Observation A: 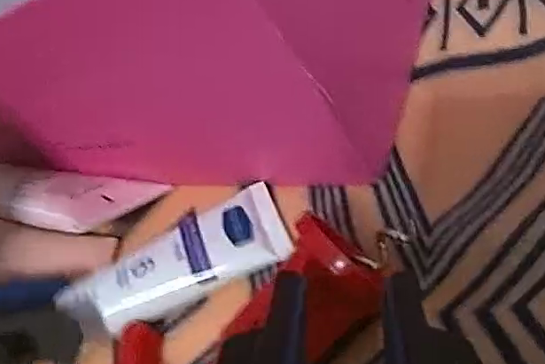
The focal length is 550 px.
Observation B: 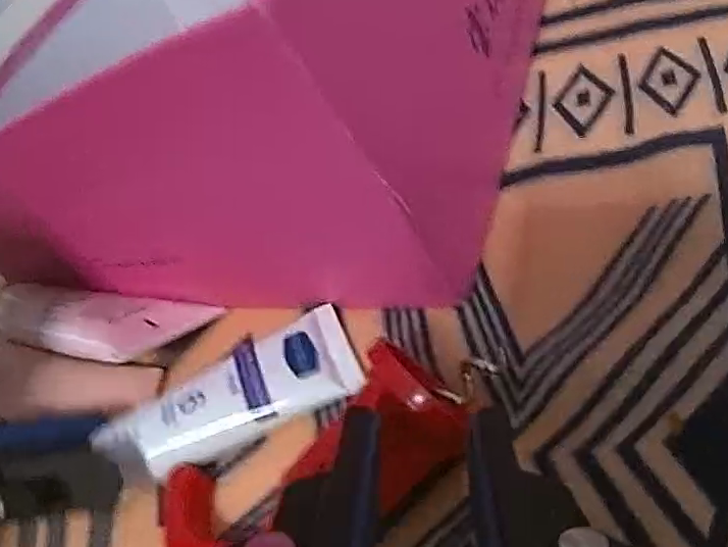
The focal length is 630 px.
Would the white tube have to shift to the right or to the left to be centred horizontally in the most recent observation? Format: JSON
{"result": "right"}

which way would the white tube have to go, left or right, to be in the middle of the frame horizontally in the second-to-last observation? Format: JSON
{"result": "right"}

